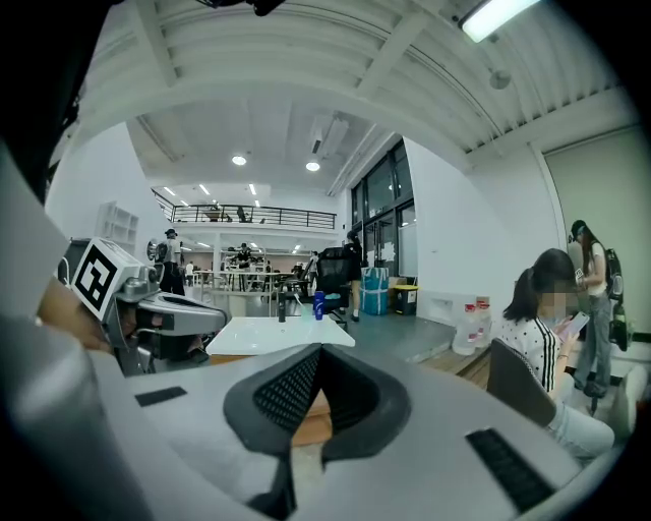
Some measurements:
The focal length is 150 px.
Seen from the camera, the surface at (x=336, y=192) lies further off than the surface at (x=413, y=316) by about 4.1 m.
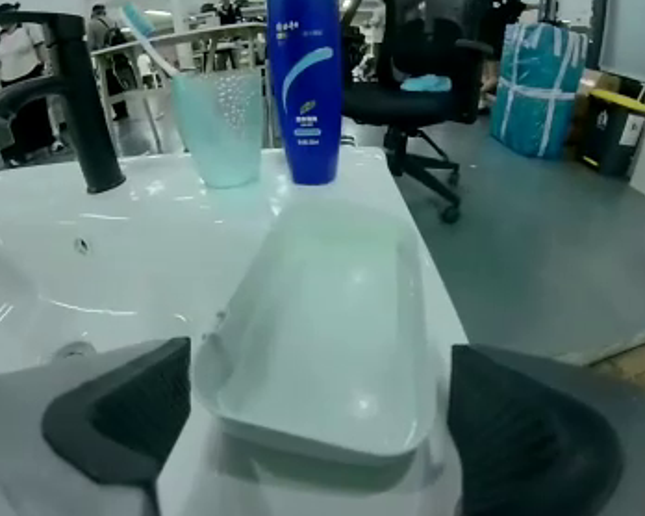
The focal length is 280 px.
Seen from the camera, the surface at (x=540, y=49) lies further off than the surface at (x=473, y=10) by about 0.4 m.
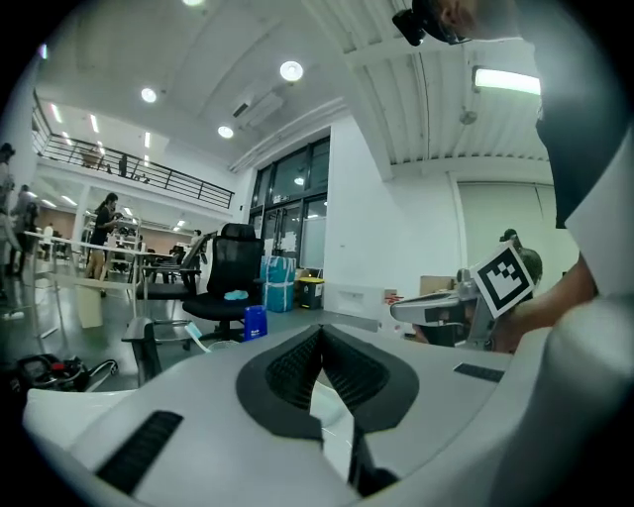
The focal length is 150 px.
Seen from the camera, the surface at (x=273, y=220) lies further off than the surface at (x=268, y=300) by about 2.1 m.
